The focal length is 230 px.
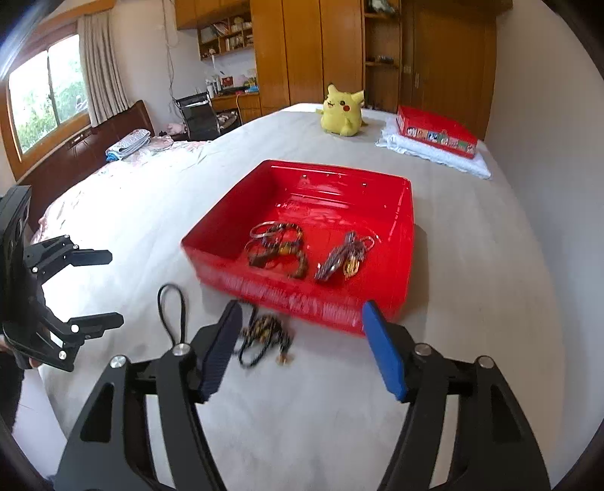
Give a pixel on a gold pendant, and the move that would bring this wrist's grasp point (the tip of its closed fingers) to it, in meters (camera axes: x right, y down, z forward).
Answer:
(173, 313), offset (-0.165, 0.046, 0.122)

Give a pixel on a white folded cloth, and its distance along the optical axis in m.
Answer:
(434, 155), 0.528 m

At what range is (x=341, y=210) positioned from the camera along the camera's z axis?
14.93 inches

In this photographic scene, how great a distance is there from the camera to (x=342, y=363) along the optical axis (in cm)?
20.7

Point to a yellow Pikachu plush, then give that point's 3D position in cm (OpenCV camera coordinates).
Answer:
(342, 110), at (11.1, -39.5, 57.6)

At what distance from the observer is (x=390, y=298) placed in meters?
0.256

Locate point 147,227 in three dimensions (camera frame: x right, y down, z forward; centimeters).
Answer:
(-30.7, -4.1, 38.3)

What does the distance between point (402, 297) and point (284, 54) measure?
94.99 inches

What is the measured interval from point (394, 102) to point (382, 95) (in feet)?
0.447

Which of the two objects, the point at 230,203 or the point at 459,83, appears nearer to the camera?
the point at 230,203

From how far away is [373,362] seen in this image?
0.668 ft

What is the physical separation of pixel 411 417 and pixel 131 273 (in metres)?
0.399

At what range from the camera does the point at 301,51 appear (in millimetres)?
1579

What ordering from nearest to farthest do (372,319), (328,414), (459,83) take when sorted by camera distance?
1. (372,319)
2. (328,414)
3. (459,83)

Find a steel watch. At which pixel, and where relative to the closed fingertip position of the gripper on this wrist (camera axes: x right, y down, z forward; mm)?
(335, 261), offset (38, -20, 150)

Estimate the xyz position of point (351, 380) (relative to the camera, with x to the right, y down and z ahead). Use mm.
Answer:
(46, 127, 193)

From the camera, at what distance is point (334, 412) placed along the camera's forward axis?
0.172 metres

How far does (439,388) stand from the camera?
0.052 metres

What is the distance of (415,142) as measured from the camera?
1.772 ft

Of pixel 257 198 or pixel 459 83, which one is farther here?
pixel 459 83

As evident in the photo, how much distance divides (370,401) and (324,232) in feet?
0.781

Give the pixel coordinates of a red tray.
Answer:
(400,234)
